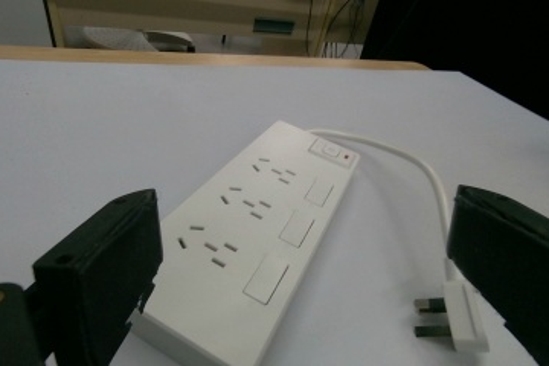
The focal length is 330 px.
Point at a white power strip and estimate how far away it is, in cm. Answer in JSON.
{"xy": [244, 231], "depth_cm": 19.9}
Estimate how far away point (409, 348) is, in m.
0.19
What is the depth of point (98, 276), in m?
0.06
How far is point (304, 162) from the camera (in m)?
0.27
